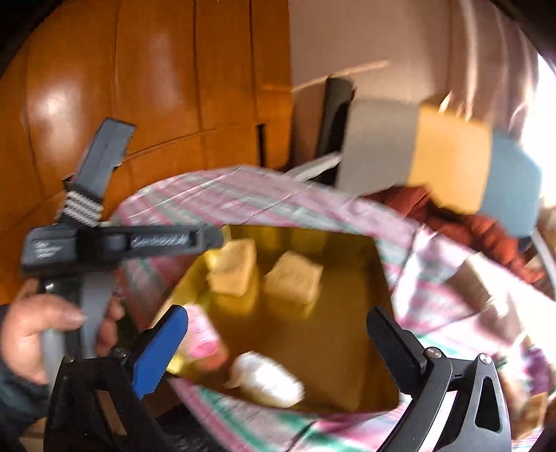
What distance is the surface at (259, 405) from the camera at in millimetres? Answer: 169
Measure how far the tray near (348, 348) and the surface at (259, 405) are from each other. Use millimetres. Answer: 127
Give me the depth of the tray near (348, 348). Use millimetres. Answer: 232
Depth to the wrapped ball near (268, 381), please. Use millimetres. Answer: 166
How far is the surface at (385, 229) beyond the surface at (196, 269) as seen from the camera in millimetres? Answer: 134
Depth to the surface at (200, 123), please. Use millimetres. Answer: 851
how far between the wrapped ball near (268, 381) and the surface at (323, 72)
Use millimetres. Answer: 1549
